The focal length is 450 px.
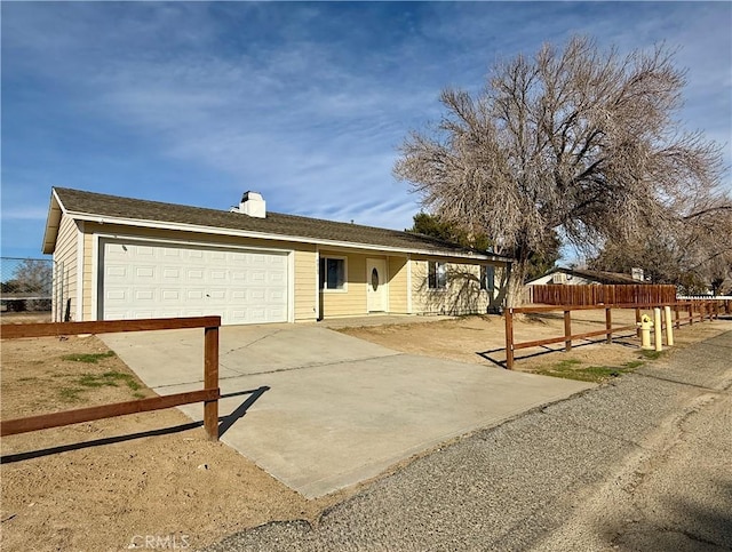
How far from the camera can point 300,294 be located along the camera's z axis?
46.5 ft

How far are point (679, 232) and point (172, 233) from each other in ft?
58.7

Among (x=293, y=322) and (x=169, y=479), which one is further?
(x=293, y=322)

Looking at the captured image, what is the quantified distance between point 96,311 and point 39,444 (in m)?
6.89

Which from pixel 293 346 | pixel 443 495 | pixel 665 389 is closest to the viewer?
pixel 443 495

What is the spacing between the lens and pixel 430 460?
157 inches

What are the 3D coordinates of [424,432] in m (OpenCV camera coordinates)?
(0.62, 1.65, 4.77)

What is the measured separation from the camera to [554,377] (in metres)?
7.57

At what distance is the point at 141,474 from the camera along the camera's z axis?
3.56 m

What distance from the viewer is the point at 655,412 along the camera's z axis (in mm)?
5691

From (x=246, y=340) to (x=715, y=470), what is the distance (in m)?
8.73

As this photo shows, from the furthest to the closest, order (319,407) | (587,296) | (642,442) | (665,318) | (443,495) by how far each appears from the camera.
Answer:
1. (587,296)
2. (665,318)
3. (319,407)
4. (642,442)
5. (443,495)

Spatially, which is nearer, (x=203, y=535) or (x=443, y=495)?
(x=203, y=535)

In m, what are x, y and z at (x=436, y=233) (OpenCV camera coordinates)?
(5.85, -3.52, 37.53)

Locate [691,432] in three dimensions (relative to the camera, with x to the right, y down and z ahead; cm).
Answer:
(353, 170, 489)

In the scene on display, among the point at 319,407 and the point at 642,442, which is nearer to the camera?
the point at 642,442

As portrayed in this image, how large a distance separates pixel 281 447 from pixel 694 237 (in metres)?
26.3

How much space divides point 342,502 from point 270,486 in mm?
629

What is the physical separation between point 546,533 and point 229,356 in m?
6.94

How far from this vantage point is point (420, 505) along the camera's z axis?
3.19 meters

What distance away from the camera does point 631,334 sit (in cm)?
1488

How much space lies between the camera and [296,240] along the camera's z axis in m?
14.0

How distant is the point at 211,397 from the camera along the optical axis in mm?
4273
